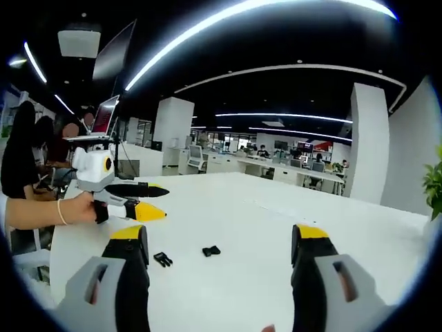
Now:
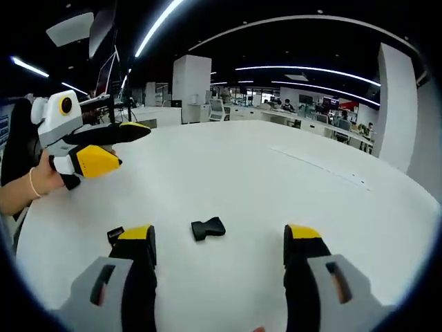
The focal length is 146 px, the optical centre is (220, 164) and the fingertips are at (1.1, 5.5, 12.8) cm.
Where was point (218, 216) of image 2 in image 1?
[215, 245]
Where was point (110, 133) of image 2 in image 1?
[140, 190]
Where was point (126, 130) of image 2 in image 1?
[153, 190]
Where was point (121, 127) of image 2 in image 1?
[149, 187]
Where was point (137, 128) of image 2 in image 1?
[160, 189]
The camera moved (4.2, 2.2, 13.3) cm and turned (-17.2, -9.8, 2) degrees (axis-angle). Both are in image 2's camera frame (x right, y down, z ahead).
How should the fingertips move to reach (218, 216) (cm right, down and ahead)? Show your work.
Match in image 1: (215, 245)
Lens distortion: noticeable, but triangulation still works here
Without the rotation = (215, 245) rotated by (17.2, 9.8, -2) degrees = (241, 195)
Parallax in x = 241 - 218 = 23 px
Pixels from centre = 241 - 220 = 21 px
Depth = (focal length · move right - pixels from centre · move ahead) / parallax = (146 · 4.2 - 21 · 13.3) / 23 = (613.2 - 279.3) / 23 = 333.9 / 23 = 14.5 cm
Right of the camera ≈ -0.3 cm
Down from the camera ≈ 5.4 cm
Offset = (right, down, depth) - fingertips = (-0.3, 5.4, 14.5) - (1.1, 5.5, 12.8) = (-1.4, -0.1, 1.7) cm
Between the fingers? no
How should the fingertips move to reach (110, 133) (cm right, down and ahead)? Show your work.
Match in image 1: (140, 190)
Lens distortion: too large to triangulate
Estimated depth ≈ 15.9 cm
Right of the camera ≈ -15.6 cm
Down from the camera ≈ -4.4 cm
Offset = (right, down, depth) - fingertips = (-15.6, -4.4, 15.9) - (1.1, 5.5, 12.8) = (-16.7, -9.9, 3.1) cm
Between the fingers? no
